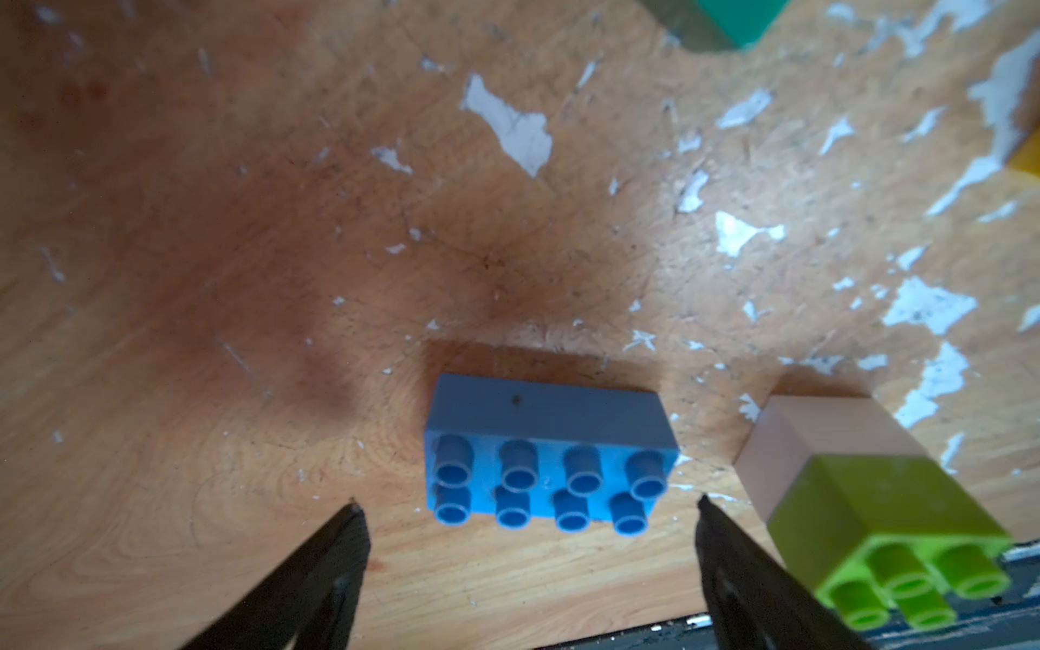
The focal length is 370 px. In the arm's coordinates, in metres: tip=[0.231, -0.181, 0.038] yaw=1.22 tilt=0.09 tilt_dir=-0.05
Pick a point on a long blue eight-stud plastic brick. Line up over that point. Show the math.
Long blue eight-stud plastic brick: pixel (548, 450)
Spot straight below the gripper: (526, 510)
Offset right in the picture ≈ 0.006 m
Offset up in the picture ≈ 0.019 m
Picture right, in the arm's axes = (cos(yaw), sin(yaw)) = (cos(1.22), sin(1.22)) = (0.344, 0.939)
Picture up, in the arm's axes = (-sin(yaw), cos(yaw)) = (-0.939, 0.344)
Move = offset right × picture right + offset up × picture up = 0.006 × (0.344, 0.939) + 0.019 × (-0.939, 0.344) = (-0.016, 0.012) m
New position = tip + move = (0.231, -0.181) + (-0.016, 0.012) = (0.215, -0.169) m
Distance to move = √((-0.016)² + 0.012²) = 0.02000 m
Already lined up (within 0.02 m)? 0.02000 ≥ 0.02, so no
